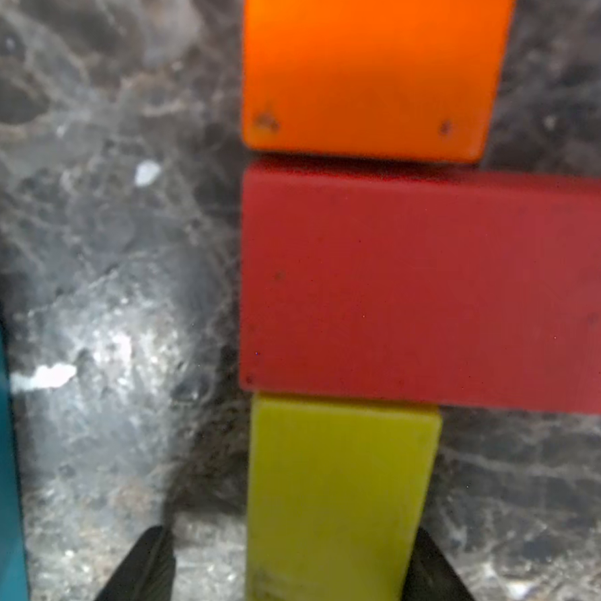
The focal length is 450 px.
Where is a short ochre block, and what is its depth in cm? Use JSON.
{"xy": [342, 461], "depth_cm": 7.3}
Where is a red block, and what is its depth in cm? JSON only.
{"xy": [463, 287], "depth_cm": 6.0}
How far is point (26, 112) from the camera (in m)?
0.068
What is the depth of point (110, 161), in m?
0.070
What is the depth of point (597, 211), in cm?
5.6
